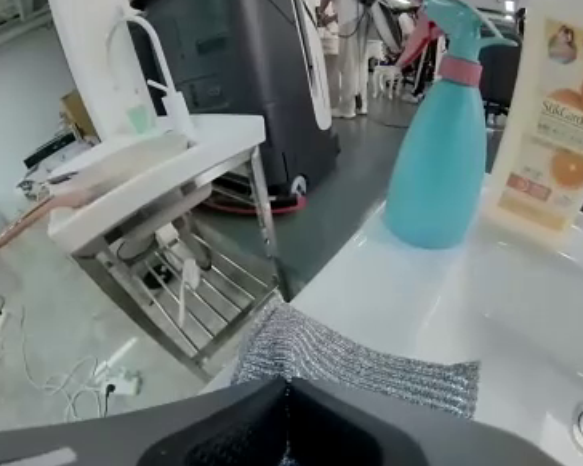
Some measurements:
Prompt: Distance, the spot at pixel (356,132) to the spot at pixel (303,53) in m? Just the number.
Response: 1.121

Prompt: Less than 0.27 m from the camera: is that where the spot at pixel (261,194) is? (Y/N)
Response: N.

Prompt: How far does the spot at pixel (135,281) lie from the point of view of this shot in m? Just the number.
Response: 1.058

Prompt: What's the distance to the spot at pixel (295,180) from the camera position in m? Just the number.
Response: 1.064

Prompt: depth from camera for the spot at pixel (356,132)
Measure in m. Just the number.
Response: 1.912

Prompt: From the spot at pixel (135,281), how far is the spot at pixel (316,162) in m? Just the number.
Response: 1.078

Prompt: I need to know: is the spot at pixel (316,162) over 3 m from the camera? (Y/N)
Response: N.

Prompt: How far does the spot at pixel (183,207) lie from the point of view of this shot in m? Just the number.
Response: 0.557

